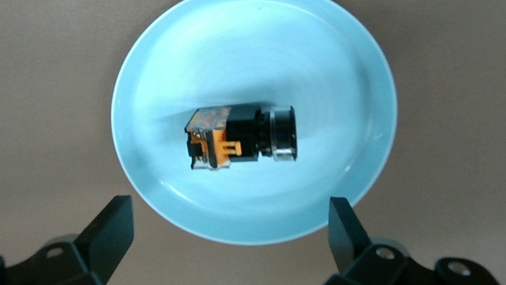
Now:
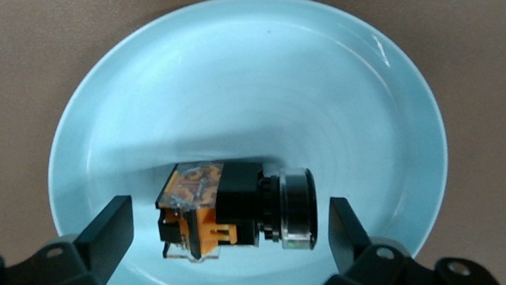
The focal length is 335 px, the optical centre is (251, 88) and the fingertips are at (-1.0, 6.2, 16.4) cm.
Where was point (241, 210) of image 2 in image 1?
[243, 132]
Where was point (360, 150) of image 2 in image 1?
[332, 95]
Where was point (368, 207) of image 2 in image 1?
[342, 139]
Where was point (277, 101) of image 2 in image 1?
[268, 59]
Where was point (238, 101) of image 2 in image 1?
[240, 60]
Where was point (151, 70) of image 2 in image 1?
[176, 40]
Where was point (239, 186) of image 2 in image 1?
[241, 117]
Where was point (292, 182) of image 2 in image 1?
[278, 114]
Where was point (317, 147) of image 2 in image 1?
[301, 94]
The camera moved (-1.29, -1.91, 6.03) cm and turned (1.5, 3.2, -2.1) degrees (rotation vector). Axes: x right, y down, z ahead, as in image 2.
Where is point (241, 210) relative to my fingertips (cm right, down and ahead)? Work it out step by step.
In image 1: (243, 132)
Lens distortion: small
Without the rotation = (243, 132) rotated by (-1.5, -3.2, 2.1) degrees = (222, 140)
Disparity in y = 140 - 210 = -70 px
Pixels from centre = 140 - 88 = 52 px
Depth = (focal length · move down - pixels from centre · move ahead) / disparity = (335 · (-1.91) - 52 · 6.03) / (-70) = (-639.85 - 313.56) / (-70) = -953.41 / (-70) = 13.6 cm
Right of the camera = (x - centre x) · depth / focal length = (241 - 251) · 13.6 / 335 = -0.4 cm
Down from the camera = (y - centre y) · depth / focal length = (210 - 88) · 13.6 / 335 = 5.0 cm
Offset = (right, down, depth) - fingertips = (-0.4, 5.0, 13.6) - (-1.0, 6.2, 16.4) = (0.6, -1.2, -2.8) cm
Would the fingertips close on that exact spot? maybe
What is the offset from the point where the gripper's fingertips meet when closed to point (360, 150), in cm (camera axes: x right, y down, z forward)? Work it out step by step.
In image 1: (332, 95)
Lens distortion: small
Without the rotation = (332, 95) rotated by (-1.5, -3.2, 2.1) degrees = (312, 106)
Disparity in x = 312 - 360 = -48 px
Pixels from centre = 312 - 251 = 61 px
Depth = (focal length · move right - pixels from centre · move ahead) / disparity = (335 · (-1.29) - 61 · 6.03) / (-48) = (-432.15 - 367.83) / (-48) = -799.98 / (-48) = 16.7 cm
Right of the camera = (x - centre x) · depth / focal length = (360 - 251) · 16.7 / 335 = 5.4 cm
Down from the camera = (y - centre y) · depth / focal length = (150 - 88) · 16.7 / 335 = 3.1 cm
Offset = (right, down, depth) - fingertips = (5.4, 3.1, 16.7) - (-1.0, 6.2, 16.4) = (6.4, -3.1, 0.3) cm
Would the fingertips close on that exact spot? no
